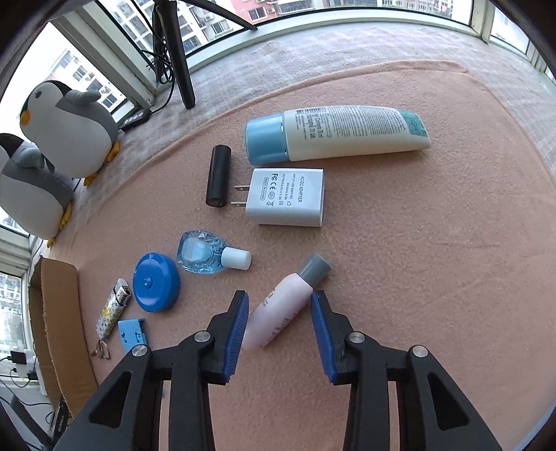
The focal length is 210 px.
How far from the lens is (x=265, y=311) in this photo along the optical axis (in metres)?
0.12

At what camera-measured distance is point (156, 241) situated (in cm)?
17.4

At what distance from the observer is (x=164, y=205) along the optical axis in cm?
18.3

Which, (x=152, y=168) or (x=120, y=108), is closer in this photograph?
(x=152, y=168)

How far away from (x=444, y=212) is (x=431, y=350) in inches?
3.86

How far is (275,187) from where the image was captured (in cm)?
13.1

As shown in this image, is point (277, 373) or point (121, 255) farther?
point (121, 255)

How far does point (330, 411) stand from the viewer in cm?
10.8

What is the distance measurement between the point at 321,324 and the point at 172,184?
181 millimetres

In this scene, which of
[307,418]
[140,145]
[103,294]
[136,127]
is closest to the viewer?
[307,418]

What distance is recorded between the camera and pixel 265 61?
215mm

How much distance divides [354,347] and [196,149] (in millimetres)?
211

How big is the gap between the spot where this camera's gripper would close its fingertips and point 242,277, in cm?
3.4

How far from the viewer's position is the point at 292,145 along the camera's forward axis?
0.14 metres

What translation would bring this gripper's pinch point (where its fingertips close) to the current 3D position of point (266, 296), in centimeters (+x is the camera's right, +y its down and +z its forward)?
(-1.0, 0.0, 1.0)

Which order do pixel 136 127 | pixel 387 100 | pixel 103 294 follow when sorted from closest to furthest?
pixel 387 100 → pixel 103 294 → pixel 136 127

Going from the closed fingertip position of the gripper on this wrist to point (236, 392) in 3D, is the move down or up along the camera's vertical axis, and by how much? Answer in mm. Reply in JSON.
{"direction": "down", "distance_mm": 74}

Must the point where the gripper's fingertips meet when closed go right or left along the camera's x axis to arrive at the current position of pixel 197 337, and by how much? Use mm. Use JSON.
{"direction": "left", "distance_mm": 33}

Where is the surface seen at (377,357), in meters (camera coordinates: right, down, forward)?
(0.035, 0.042, 0.063)

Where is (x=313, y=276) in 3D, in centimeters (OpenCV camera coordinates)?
(2.0, 2.1, 12.5)

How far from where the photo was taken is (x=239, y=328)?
93 millimetres

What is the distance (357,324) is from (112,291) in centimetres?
22.2

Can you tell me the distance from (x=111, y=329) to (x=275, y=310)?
0.627 ft

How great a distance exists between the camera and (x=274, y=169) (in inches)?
5.33

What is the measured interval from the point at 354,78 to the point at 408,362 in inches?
9.78

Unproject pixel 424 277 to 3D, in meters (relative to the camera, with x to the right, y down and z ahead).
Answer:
(0.096, 0.024, 0.117)

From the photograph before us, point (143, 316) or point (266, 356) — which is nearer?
point (266, 356)
